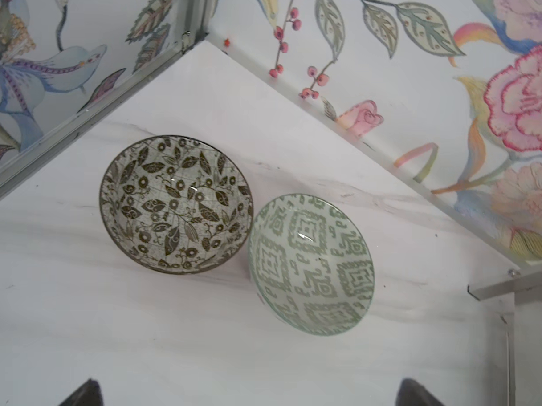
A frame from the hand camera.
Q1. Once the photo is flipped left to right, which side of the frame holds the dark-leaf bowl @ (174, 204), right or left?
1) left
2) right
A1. 2

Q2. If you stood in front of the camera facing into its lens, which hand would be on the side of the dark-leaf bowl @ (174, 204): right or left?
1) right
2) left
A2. 1

